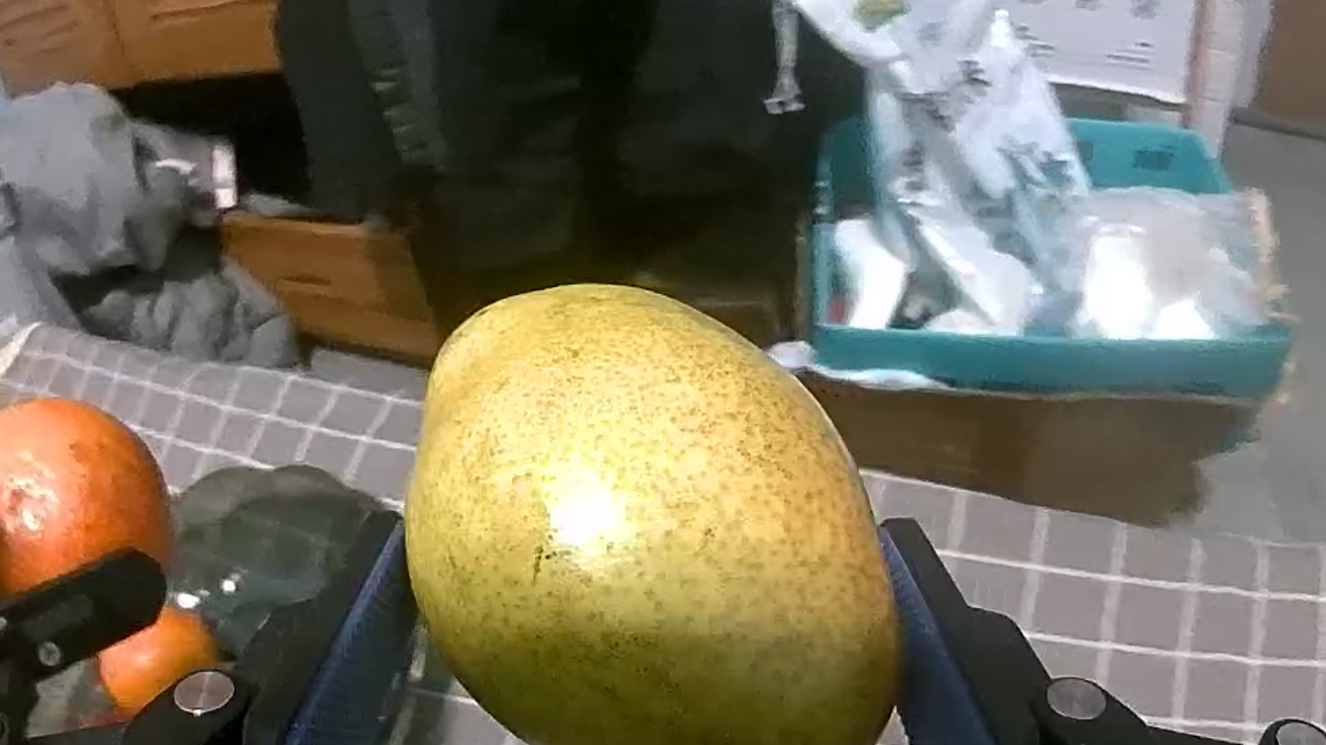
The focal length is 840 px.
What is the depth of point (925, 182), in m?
0.56
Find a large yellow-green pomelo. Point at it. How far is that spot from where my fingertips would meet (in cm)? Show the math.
Where the fingertips would meet: pixel (646, 551), depth ~ 12.9 cm
Large yellow-green pomelo: pixel (641, 534), depth ~ 8.0 cm
Ahead = object depth - fingertip depth = 8.0 - 12.9 = -4.9 cm
Right of the fingertips ~ -0.1 cm
Down from the fingertips ~ -1.6 cm
Total distance = sqrt(ahead**2 + right**2 + down**2) = sqrt((-4.9)**2 + (-0.1)**2 + (-1.6)**2) = 5.2 cm
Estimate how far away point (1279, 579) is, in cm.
29.9
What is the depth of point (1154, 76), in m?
0.63
